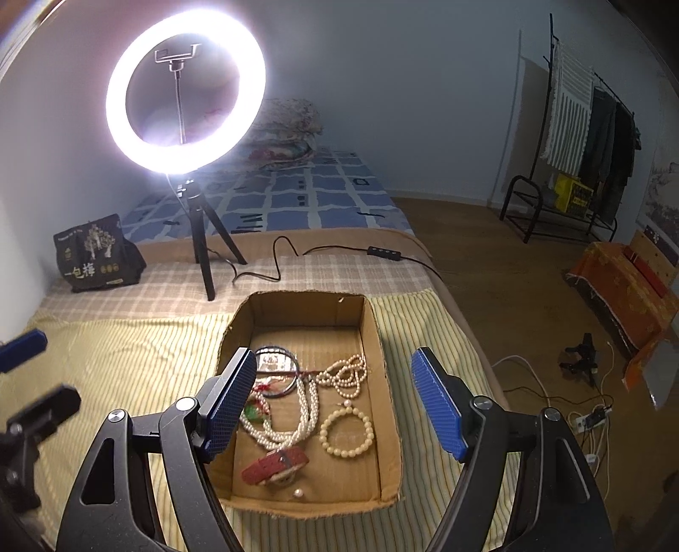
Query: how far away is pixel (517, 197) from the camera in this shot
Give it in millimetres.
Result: 1673 millimetres
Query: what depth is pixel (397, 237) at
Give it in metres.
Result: 0.60 metres
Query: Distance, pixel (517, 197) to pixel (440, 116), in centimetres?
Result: 95 centimetres
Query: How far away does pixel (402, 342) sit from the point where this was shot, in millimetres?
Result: 355 millimetres
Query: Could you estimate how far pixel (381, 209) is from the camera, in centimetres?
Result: 76 centimetres
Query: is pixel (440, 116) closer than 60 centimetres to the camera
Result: no
